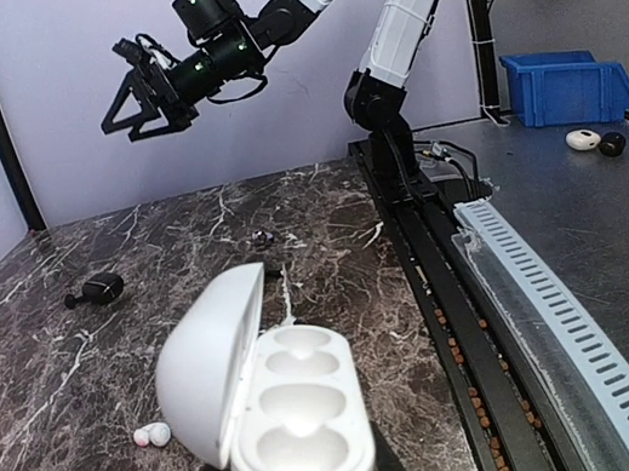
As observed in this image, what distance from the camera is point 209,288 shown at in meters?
0.09

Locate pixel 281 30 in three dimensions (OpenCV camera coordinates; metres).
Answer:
(-0.036, -0.235, 0.438)

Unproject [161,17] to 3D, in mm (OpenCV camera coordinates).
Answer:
(-276, -398, 651)

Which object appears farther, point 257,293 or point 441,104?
point 441,104

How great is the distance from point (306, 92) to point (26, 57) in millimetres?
592

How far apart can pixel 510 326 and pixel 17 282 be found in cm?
67.4

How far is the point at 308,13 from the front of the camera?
0.44 meters

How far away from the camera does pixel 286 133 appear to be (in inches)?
30.21

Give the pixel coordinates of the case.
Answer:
(299, 419)

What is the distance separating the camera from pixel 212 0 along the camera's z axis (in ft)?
1.40

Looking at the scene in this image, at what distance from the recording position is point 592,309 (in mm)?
276

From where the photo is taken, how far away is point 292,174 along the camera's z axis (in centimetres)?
70.0

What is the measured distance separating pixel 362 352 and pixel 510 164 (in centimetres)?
38.7

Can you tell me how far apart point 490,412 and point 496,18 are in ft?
2.97

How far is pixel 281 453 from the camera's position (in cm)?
6.2

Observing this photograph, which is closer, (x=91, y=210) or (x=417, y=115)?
(x=417, y=115)

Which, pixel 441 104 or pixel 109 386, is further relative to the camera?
pixel 441 104

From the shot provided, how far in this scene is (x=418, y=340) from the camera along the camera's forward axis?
30.6cm
